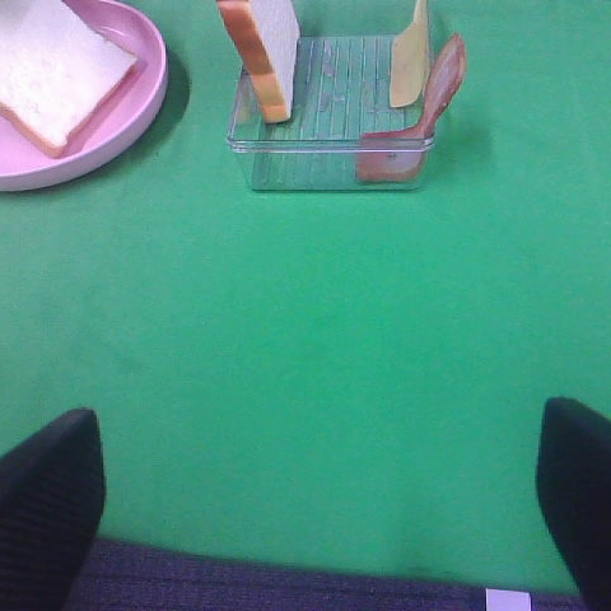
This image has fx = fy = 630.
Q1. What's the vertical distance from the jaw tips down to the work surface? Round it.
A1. The drop is 8 inches.

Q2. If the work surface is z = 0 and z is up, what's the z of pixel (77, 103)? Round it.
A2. It's 1 inch up.

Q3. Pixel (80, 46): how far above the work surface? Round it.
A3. Its height is 1 inch.

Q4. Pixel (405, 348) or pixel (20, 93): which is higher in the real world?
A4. It's pixel (20, 93).

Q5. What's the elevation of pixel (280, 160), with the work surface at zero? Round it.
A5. It's 1 inch up.

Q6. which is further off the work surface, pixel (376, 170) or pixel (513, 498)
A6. Pixel (376, 170) is higher.

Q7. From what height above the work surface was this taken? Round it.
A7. It's 13 inches up.

